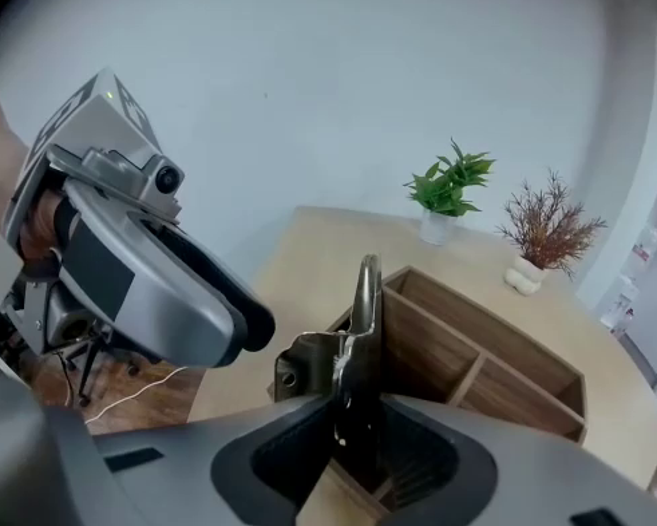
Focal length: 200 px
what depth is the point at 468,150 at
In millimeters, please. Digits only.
643
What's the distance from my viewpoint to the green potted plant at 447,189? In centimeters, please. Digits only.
46.9
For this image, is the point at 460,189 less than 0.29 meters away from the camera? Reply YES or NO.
NO
